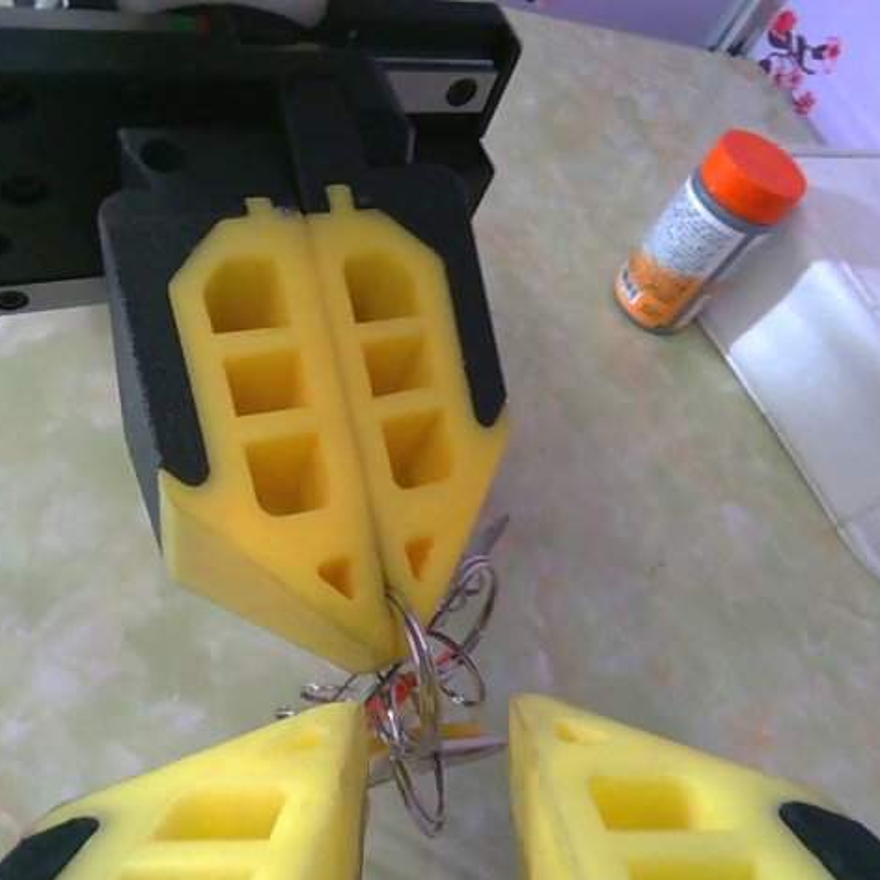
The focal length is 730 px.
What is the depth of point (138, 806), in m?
0.066
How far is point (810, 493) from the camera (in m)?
0.410
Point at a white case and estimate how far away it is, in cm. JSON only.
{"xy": [864, 327], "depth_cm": 36.7}
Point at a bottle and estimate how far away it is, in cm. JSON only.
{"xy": [748, 181], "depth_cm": 35.4}
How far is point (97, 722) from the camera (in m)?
0.241
